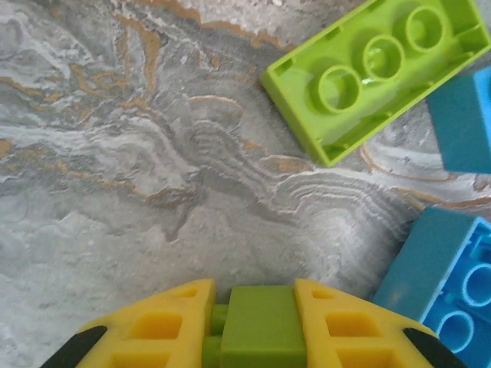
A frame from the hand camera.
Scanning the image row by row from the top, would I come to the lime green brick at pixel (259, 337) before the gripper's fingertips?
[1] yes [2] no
2
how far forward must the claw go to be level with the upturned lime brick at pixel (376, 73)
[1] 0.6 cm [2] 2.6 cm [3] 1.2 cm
2
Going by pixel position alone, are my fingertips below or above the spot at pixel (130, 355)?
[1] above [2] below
1
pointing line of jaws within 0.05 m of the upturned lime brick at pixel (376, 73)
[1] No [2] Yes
1
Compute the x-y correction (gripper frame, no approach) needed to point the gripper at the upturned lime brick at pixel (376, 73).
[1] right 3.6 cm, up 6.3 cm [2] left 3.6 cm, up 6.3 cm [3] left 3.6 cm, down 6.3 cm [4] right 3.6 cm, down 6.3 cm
1
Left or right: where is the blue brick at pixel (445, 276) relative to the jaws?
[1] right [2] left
1
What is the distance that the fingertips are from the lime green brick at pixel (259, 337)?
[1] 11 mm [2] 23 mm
2
